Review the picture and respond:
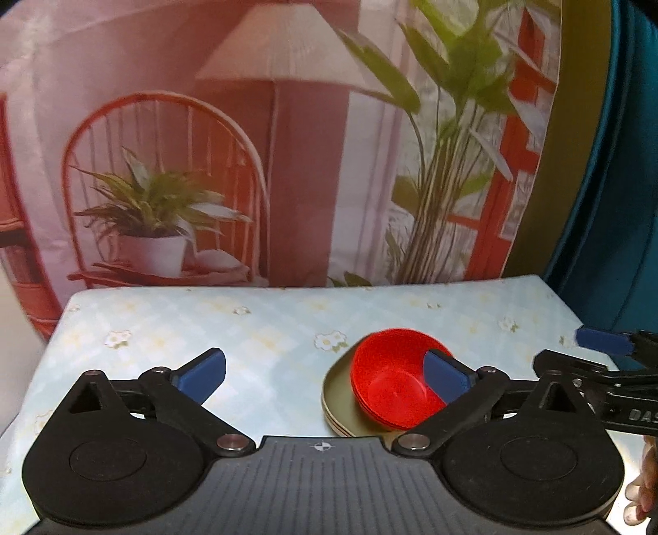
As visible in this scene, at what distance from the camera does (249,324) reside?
42.7 centimetres

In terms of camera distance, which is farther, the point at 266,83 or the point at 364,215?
the point at 364,215

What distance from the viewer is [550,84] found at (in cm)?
36.4

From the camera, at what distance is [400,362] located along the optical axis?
33.3 cm

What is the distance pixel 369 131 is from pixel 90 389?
0.465m

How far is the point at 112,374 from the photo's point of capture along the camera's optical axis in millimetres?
317

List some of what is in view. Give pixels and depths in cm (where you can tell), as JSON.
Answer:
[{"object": "dark teal curtain", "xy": [616, 165]}, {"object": "table", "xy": [246, 329], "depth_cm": 41.9}, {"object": "printed backdrop", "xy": [246, 144], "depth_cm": 42.3}]

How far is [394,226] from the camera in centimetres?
53.4

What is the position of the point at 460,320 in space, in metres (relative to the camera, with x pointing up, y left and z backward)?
(-0.070, -0.227, -0.468)

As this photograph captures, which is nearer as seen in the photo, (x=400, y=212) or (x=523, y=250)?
(x=400, y=212)

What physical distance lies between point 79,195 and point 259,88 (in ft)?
1.244

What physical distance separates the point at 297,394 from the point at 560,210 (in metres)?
0.754

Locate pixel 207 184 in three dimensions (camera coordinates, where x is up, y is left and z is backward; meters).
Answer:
(0.149, 0.185, -0.453)

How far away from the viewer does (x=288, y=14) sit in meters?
0.308

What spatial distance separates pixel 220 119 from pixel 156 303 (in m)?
0.302

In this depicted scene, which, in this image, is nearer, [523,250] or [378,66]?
[378,66]

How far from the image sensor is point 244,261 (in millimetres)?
553

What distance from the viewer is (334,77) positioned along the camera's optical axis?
0.375 meters
